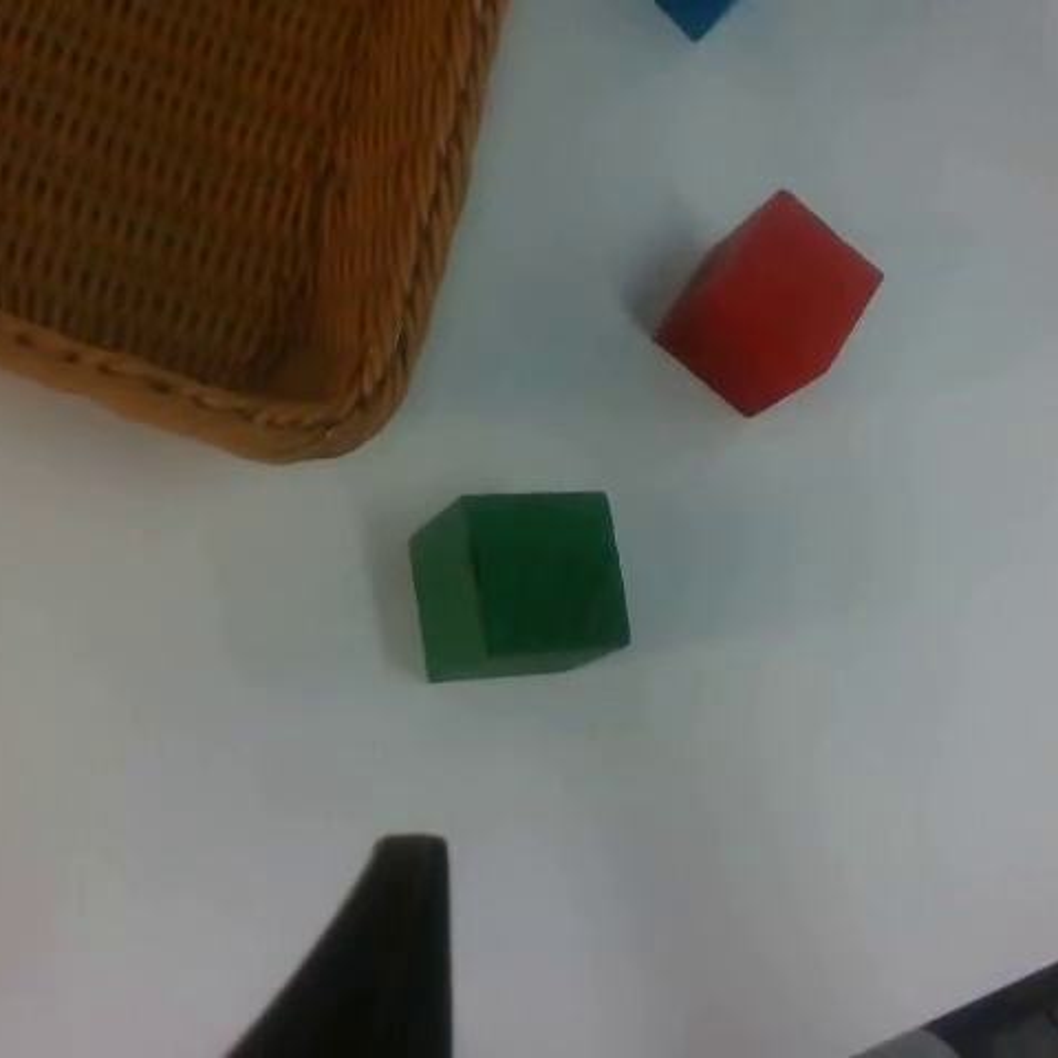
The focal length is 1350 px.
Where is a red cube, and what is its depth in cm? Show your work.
Position in the image: (759, 325)
Edge pixels: (708, 385), (834, 232)
Size in pixels = √((834 − 708)² + (385 − 232)²) = 198 px
Actual size ≈ 6.7 cm
Depth = focal length × actual size ÷ size in pixels = 1350 × 6.7 ÷ 198 = 45.7 cm
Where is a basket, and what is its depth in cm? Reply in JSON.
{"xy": [177, 210], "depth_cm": 42.0}
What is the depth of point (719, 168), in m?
0.523
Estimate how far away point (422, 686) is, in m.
0.422
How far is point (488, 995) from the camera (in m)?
0.405
